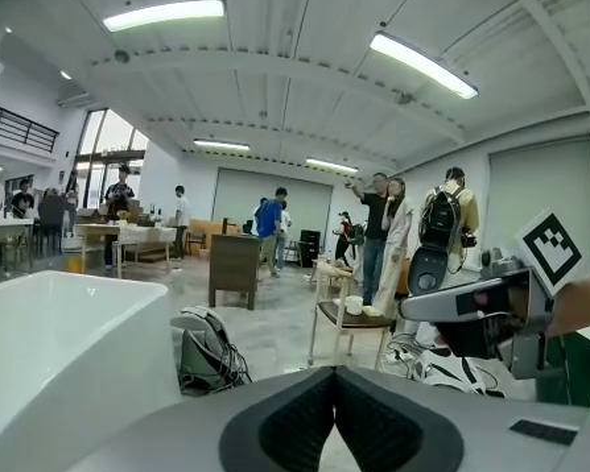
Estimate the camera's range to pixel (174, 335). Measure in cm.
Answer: 79.5 centimeters.
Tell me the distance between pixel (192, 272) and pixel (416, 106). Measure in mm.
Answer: 4293 millimeters.
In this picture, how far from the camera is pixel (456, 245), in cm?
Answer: 128.3 centimeters.
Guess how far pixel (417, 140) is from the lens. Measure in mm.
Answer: 3125 millimeters.
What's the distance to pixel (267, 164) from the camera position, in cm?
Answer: 505.8 centimeters.
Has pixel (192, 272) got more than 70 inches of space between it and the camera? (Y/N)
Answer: Y.
